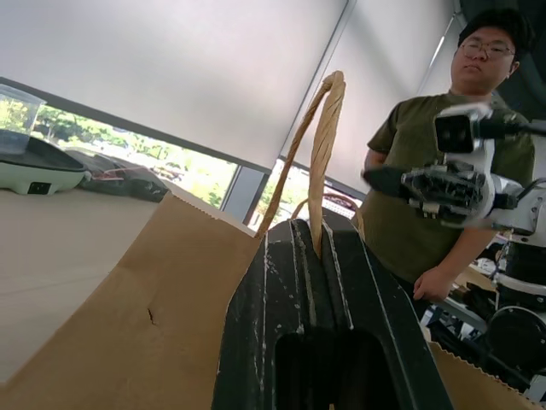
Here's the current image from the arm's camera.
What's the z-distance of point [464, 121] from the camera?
approx. 30.7 centimeters

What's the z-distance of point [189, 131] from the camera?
approx. 110.0 centimeters

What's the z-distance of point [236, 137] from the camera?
approx. 127.3 centimeters

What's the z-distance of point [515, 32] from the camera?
approx. 93.0 centimeters

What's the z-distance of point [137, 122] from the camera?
approx. 96.0 centimeters

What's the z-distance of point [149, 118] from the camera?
approx. 98.0 centimeters

